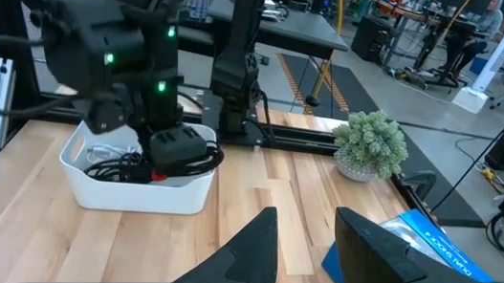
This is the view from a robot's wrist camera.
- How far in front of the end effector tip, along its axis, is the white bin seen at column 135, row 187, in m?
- approximately 0.286 m
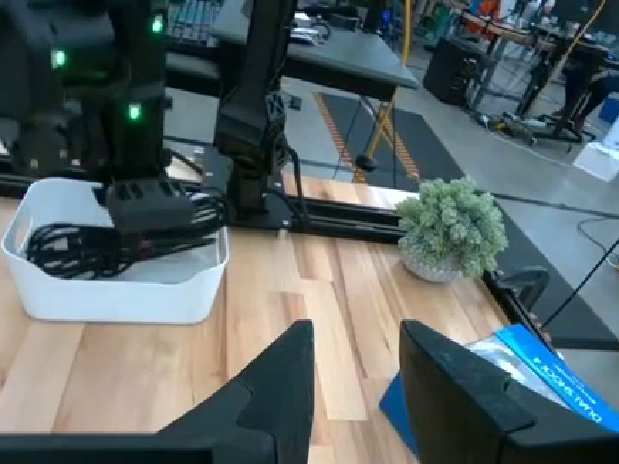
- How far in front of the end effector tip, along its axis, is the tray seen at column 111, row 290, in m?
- approximately 0.294 m
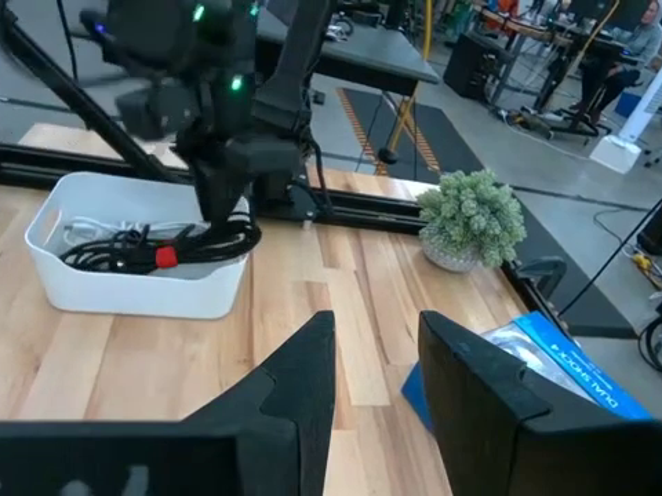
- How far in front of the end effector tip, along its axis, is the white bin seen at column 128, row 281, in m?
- approximately 0.290 m
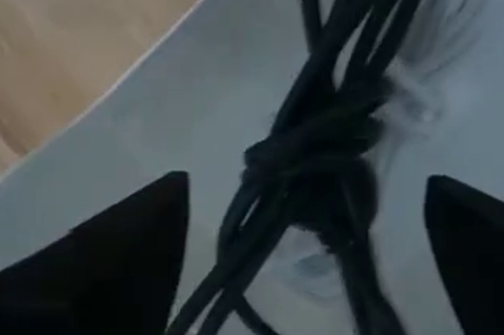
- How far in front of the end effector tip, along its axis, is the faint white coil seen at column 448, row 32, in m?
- approximately 0.084 m
